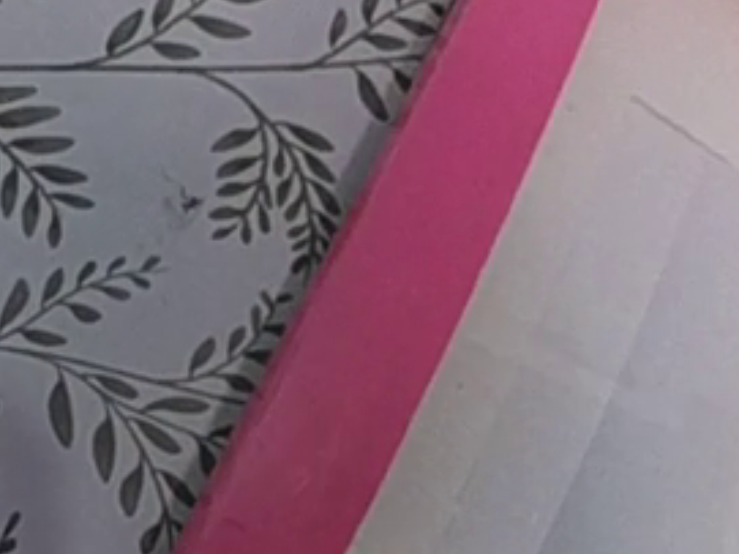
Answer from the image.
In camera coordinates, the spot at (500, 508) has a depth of 16 centimeters.
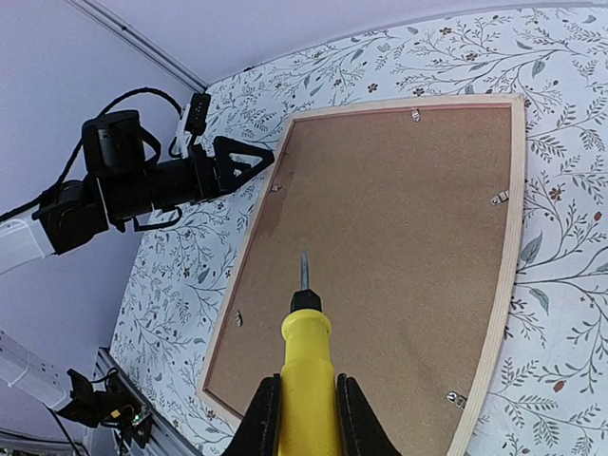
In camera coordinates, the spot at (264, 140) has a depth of 52 centimeters.
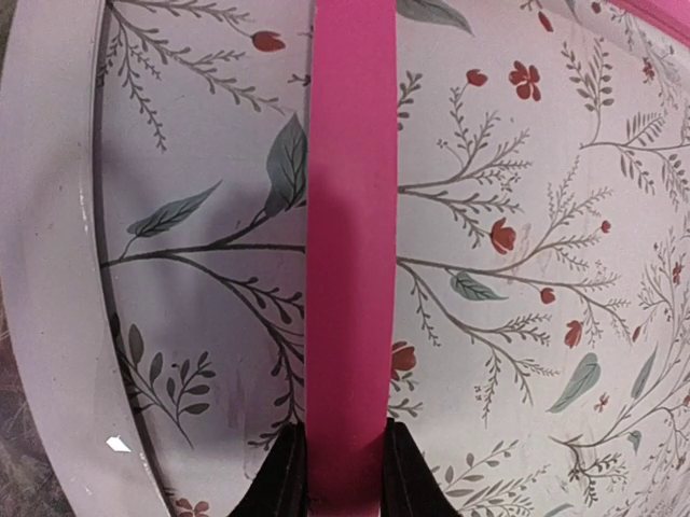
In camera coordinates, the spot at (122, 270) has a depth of 9 centimeters.
